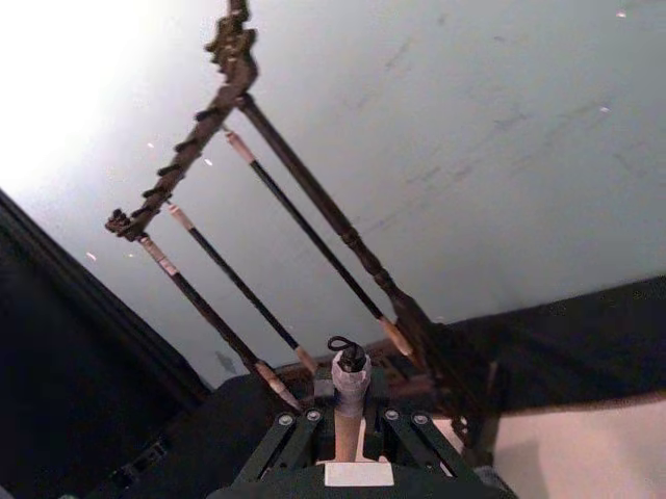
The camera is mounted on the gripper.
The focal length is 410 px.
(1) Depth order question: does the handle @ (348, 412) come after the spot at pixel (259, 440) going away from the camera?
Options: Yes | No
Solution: No
